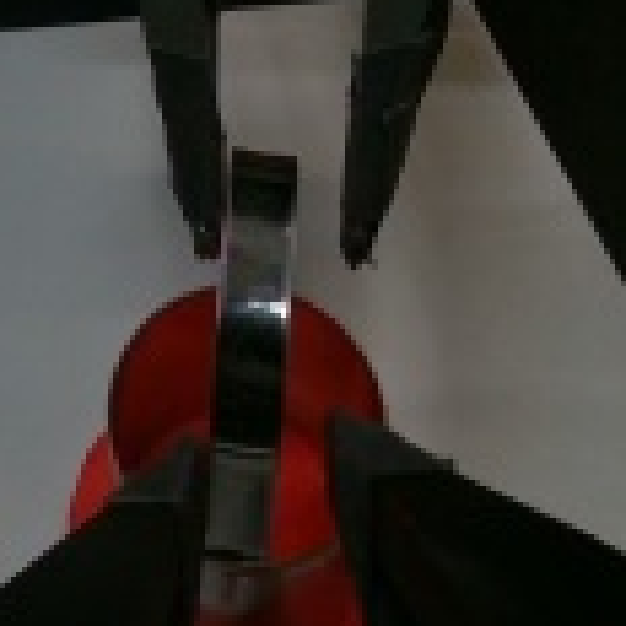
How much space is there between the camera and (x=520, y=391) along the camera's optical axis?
0.225 meters

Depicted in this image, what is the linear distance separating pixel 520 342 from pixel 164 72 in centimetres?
11.1

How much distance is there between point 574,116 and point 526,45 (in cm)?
3.4

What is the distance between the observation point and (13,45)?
0.292m

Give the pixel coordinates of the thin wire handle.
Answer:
(250, 304)

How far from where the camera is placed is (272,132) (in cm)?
27.6

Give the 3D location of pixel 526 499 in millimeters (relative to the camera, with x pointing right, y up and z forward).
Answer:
(51, -33, 206)

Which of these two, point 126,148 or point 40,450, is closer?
point 40,450

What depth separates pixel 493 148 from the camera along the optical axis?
281 millimetres

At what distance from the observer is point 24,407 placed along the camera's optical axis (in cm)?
20.8

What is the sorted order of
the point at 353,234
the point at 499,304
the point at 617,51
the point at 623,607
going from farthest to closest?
the point at 617,51
the point at 499,304
the point at 353,234
the point at 623,607

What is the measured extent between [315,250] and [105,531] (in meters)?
0.149

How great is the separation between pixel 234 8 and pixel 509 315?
14.1 cm

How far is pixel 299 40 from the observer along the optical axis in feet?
0.999

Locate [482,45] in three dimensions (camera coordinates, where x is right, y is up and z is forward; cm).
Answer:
(6.1, 7.3, 31.4)

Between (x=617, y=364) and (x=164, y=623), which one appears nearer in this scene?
(x=164, y=623)

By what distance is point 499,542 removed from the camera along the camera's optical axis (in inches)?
3.78

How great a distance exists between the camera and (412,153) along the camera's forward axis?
0.903ft
